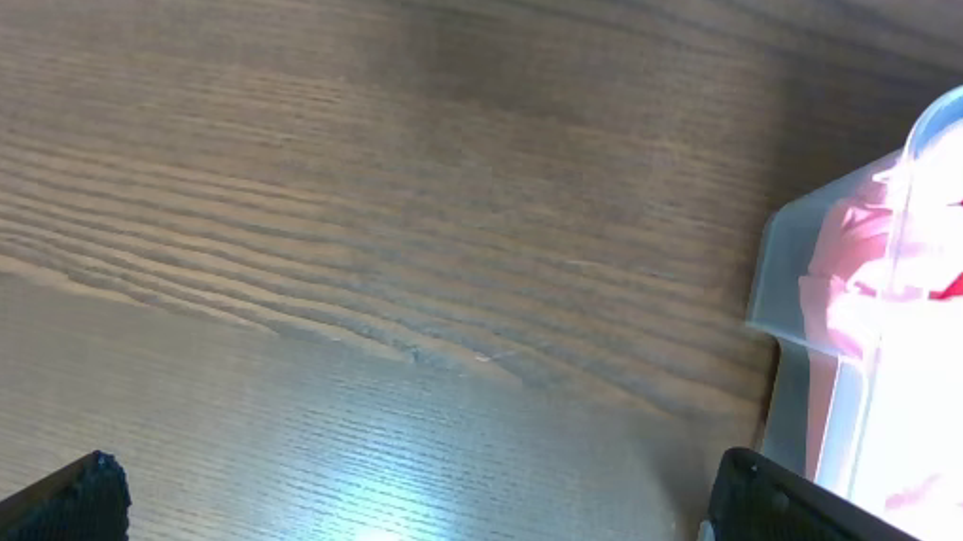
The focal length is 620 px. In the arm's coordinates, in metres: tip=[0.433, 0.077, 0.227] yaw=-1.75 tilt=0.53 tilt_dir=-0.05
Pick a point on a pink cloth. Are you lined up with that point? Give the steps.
Pink cloth: pixel (927, 485)
Spot straight below the gripper: (436, 358)
Error right in the image ≈ 0.187 m
Error up in the image ≈ -0.038 m
Image right, in the arm's axes = (cos(yaw), sin(yaw)) = (cos(-1.75), sin(-1.75)) = (-0.178, -0.984)
Image up, in the arm's axes = (-sin(yaw), cos(yaw)) = (0.984, -0.178)
Move = error right * image right + error up * image up = 0.187 * (-0.178, -0.984) + (-0.038) * (0.984, -0.178) = (-0.071, -0.177) m
New position = tip + move = (0.433, 0.077) + (-0.071, -0.177) = (0.362, -0.100) m
Distance to move = sqrt((-0.071)^2 + (-0.177)^2) = 0.191 m
Lined up (within 0.02 m)? 0.191 >= 0.02, so no
